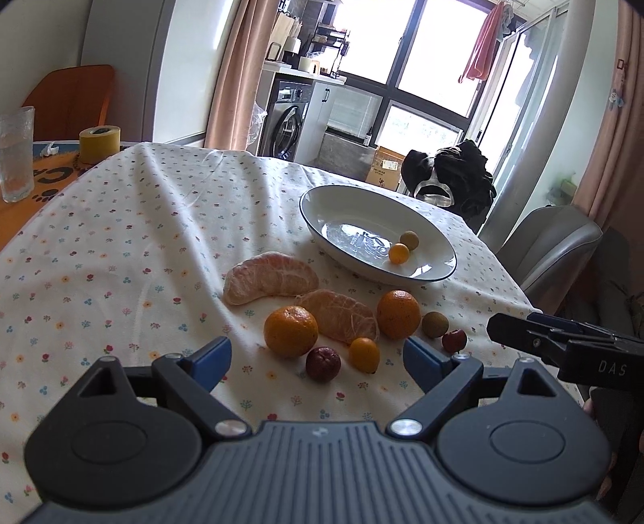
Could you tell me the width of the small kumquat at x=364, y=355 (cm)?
2.5 centimetres
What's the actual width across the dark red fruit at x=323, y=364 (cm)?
2.6 centimetres
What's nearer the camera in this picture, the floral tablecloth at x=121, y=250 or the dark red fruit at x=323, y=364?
The dark red fruit
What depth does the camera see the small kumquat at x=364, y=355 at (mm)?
221 millimetres
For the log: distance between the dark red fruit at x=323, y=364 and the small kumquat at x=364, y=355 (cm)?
3.7 centimetres
